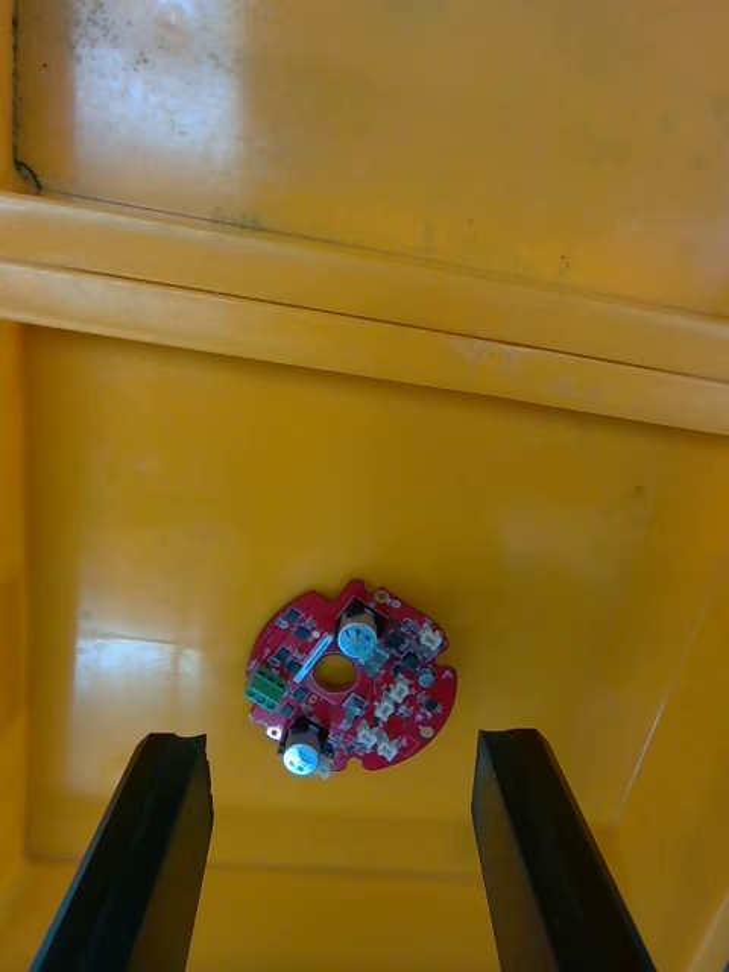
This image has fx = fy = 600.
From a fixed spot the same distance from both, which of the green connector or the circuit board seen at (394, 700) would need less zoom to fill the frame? the circuit board
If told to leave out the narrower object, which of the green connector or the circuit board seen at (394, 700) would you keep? the circuit board
